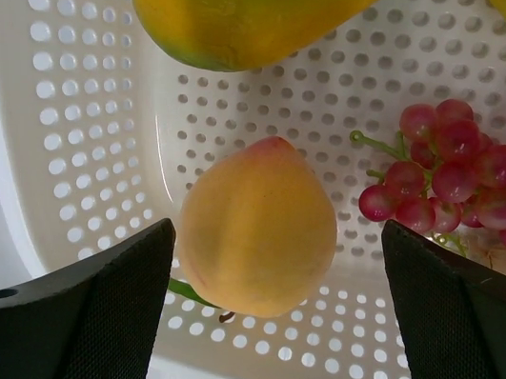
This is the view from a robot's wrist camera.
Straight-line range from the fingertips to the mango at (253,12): 8.9cm.
